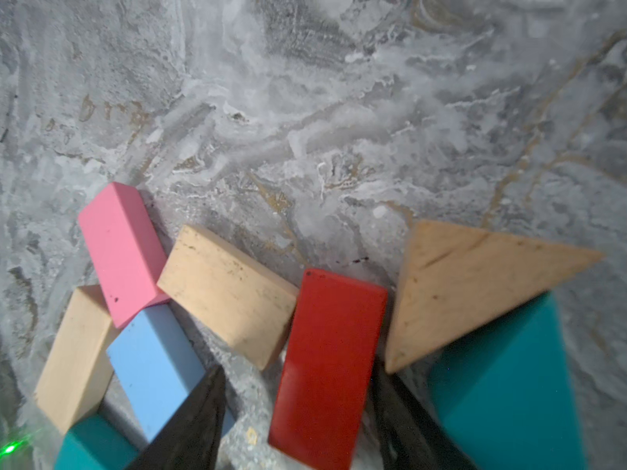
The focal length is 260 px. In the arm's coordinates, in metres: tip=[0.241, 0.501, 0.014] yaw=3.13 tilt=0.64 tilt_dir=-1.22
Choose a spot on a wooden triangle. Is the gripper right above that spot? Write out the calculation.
Wooden triangle: pixel (465, 280)
Going straight down, the gripper lands at: (302, 379)
Gap right in the image ≈ 0.048 m
Gap up in the image ≈ 0.035 m
Image right, in the arm's axes = (cos(yaw), sin(yaw)) = (cos(3.13), sin(3.13)) = (-1.000, 0.012)
Image up, in the arm's axes = (-sin(yaw), cos(yaw)) = (-0.012, -1.000)
Move = gap right · image right + gap up · image up = 0.048 · (-1.000, 0.012) + 0.035 · (-0.012, -1.000) = (-0.048, -0.034) m
Target = tip + move = (0.241, 0.501) + (-0.048, -0.034) = (0.193, 0.467) m
Distance to move = √((-0.048)² + (-0.034)²) = 0.059 m
Lined up (within 0.02 m)? 0.059 ≥ 0.02, so no
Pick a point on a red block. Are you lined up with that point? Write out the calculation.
Red block: pixel (327, 366)
Going straight down, the gripper lands at: (302, 379)
Gap right in the image ≈ 0.012 m
Gap up in the image ≈ 0.010 m
Image right, in the arm's axes = (cos(yaw), sin(yaw)) = (cos(3.13), sin(3.13)) = (-1.000, 0.012)
Image up, in the arm's axes = (-sin(yaw), cos(yaw)) = (-0.012, -1.000)
Move = gap right · image right + gap up · image up = 0.012 · (-1.000, 0.012) + 0.010 · (-0.012, -1.000) = (-0.012, -0.010) m
Target = tip + move = (0.241, 0.501) + (-0.012, -0.010) = (0.229, 0.491) m
Distance to move = √((-0.012)² + (-0.010)²) = 0.016 m
Lined up (within 0.02 m)? 0.016 < 0.02, so yes
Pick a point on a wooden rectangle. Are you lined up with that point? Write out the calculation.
Wooden rectangle: pixel (227, 293)
Going straight down, the gripper lands at: (302, 379)
Gap right in the image ≈ -0.024 m
Gap up in the image ≈ 0.029 m
Image right, in the arm's axes = (cos(yaw), sin(yaw)) = (cos(3.13), sin(3.13)) = (-1.000, 0.012)
Image up, in the arm's axes = (-sin(yaw), cos(yaw)) = (-0.012, -1.000)
Move = gap right · image right + gap up · image up = -0.024 · (-1.000, 0.012) + 0.029 · (-0.012, -1.000) = (0.024, -0.029) m
Target = tip + move = (0.241, 0.501) + (0.024, -0.029) = (0.265, 0.472) m
Distance to move = √(0.024² + (-0.029)²) = 0.038 m
Lined up (within 0.02 m)? 0.038 ≥ 0.02, so no
